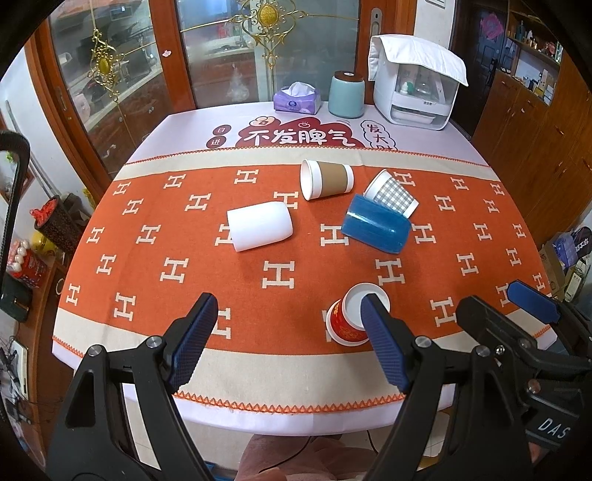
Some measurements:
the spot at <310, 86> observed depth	23.6 in
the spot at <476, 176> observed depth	19.1 in
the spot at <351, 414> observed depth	8.5 in
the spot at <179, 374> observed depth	2.7 in
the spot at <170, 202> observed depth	17.1 in
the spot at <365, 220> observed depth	12.9 in
